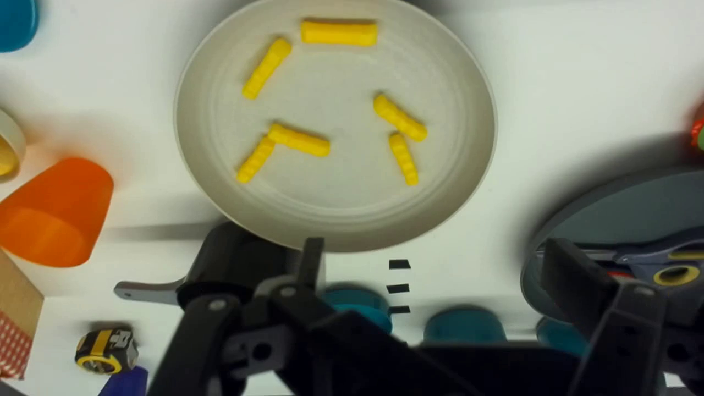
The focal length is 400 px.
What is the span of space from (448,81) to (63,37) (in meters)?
0.283

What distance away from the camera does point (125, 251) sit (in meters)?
0.463

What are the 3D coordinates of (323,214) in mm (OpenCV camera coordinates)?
(-30, 16, 403)

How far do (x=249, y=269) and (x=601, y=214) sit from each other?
0.344 meters

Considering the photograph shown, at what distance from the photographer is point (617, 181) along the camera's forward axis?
37.1cm

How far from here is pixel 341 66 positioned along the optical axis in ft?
0.994

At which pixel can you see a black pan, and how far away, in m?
(230, 258), 0.379 m

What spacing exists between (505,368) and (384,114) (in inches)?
9.98

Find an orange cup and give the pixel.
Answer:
(60, 212)

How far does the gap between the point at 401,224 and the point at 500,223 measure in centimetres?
11.0

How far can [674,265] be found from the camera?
0.423 m

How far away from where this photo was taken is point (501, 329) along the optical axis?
53.3 cm

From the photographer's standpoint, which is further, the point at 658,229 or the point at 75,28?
the point at 658,229

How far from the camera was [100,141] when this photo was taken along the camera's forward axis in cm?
35.9

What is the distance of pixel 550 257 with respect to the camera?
6.00 inches

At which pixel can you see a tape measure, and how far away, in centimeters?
(108, 350), 54.2 centimeters

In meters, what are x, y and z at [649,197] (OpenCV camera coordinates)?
(0.278, -0.001, 0.379)

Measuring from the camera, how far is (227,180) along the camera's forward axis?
1.217 feet

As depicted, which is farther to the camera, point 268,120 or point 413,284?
point 413,284
